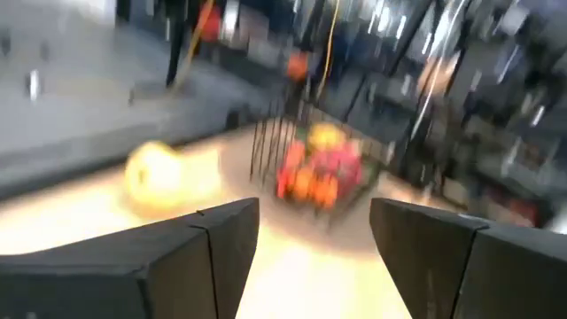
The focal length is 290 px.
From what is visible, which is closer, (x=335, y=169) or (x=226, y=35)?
(x=335, y=169)

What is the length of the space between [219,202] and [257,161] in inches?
7.52

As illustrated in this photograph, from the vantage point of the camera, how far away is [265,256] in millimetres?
394

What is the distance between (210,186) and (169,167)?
119 mm

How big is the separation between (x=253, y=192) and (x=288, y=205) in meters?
0.069

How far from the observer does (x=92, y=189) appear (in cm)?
38.0

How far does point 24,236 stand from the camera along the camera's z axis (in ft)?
0.938

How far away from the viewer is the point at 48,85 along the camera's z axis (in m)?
2.138

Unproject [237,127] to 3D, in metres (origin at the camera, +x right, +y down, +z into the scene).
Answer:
(-0.123, -0.086, 0.729)

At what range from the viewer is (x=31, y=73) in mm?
2176

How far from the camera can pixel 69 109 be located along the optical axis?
1.969m

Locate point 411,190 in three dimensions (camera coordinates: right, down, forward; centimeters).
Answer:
(31.1, 7.4, 70.8)

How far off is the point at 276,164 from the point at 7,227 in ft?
1.489

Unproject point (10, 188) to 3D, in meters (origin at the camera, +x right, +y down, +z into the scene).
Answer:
(-0.314, 0.031, 0.323)

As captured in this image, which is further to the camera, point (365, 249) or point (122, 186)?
point (365, 249)

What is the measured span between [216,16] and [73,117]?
4.786ft

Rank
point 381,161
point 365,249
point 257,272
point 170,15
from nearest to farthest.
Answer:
point 257,272
point 365,249
point 381,161
point 170,15

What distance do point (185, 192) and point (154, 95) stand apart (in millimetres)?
2491

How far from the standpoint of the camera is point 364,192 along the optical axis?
699 millimetres

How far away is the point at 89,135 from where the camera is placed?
1774 mm

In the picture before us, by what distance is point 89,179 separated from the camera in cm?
39.4

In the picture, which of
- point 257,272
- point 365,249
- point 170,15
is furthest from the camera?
point 170,15

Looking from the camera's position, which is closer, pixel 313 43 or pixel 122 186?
pixel 122 186
